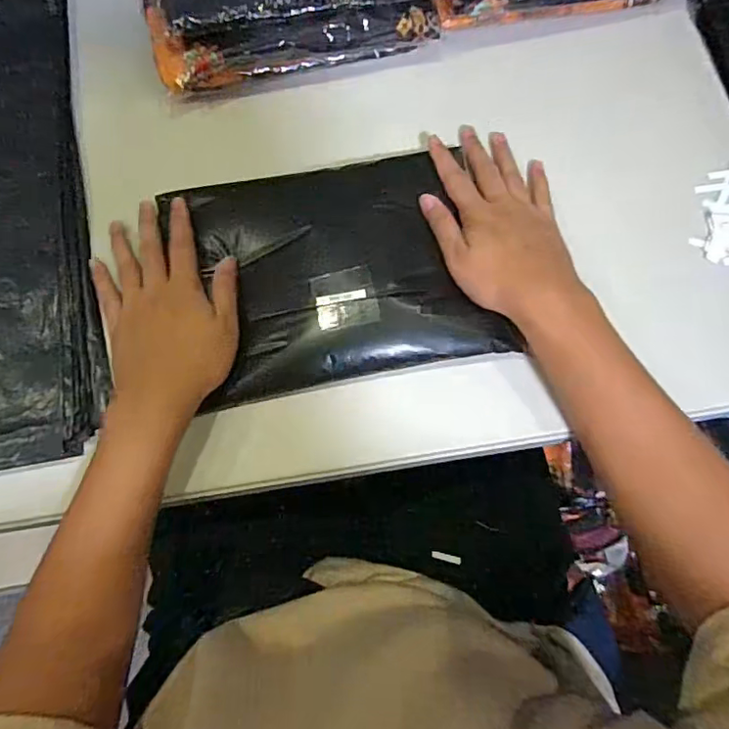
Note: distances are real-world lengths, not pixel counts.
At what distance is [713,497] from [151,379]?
0.373 metres

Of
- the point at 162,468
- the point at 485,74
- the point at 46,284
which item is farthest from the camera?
the point at 485,74

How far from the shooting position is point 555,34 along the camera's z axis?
506 millimetres

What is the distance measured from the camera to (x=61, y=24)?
0.480 m

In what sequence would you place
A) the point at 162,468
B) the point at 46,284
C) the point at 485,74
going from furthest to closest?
the point at 485,74 → the point at 46,284 → the point at 162,468

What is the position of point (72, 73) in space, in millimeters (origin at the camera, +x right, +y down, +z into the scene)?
(-288, -286, 477)

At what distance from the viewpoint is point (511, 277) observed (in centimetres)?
42.0

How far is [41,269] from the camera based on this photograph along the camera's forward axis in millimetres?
431

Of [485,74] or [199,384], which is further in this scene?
[485,74]

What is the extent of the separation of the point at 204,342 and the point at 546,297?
10.03 inches

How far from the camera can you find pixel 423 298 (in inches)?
17.33

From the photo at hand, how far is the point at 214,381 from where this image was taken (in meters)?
0.406

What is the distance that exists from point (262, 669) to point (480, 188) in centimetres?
38.9

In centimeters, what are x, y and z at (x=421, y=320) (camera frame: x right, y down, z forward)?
(4.2, -3.9, 43.9)

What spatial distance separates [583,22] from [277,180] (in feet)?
1.105

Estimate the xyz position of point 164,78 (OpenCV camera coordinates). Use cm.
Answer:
(-18.8, -26.8, 46.3)

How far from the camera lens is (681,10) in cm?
51.5

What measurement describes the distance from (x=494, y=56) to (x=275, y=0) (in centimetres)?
21.8

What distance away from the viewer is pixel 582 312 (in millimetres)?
416

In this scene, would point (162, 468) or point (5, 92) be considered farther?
point (5, 92)

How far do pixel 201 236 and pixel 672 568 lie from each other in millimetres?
410

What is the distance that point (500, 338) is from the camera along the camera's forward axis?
43.8 centimetres

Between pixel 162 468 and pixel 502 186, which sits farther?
pixel 502 186
